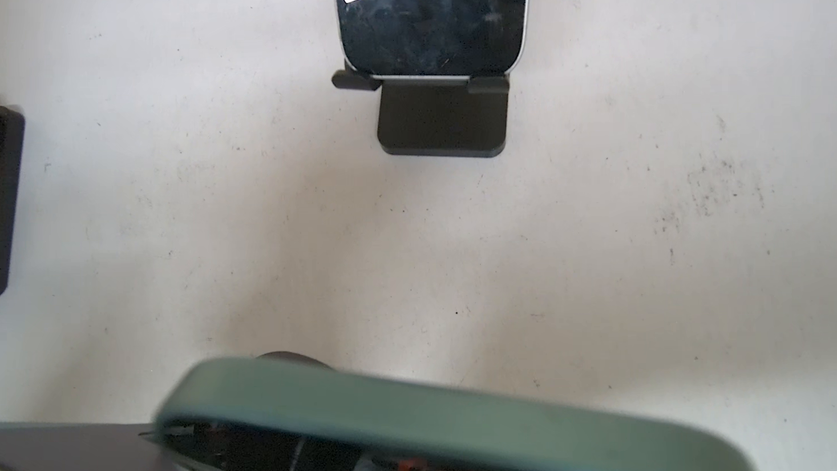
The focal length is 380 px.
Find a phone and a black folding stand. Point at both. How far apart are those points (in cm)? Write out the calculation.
Phone: at (432, 9), depth ~ 14.6 cm
Black folding stand: at (440, 116), depth ~ 21.6 cm
Offset across the image ~ 1.0 cm
Depth offset = 21.6 - 14.6 = 7.0 cm
Straight-line distance = sqrt(offset across the image**2 + depth offset**2) = sqrt(1.0**2 + 7.0**2) = 7.1 cm
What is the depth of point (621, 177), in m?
0.206
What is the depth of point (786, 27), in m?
0.209
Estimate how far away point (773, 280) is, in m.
0.189
